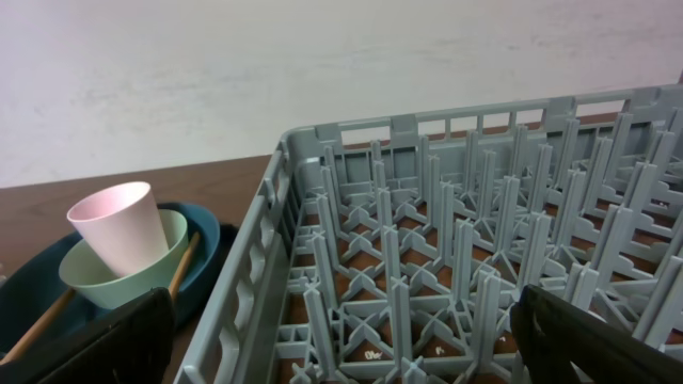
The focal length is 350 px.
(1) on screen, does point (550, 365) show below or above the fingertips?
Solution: Below.
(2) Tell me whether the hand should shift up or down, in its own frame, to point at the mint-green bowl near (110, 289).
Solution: Down.
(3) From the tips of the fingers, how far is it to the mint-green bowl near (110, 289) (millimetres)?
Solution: 291 millimetres.
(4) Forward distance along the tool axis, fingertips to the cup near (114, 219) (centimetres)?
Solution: 20.1 centimetres.
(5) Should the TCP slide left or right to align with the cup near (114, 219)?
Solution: Left.
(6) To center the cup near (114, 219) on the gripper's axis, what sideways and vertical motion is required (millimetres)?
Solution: 206 millimetres left / 83 millimetres down.
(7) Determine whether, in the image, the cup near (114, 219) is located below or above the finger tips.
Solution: Above.
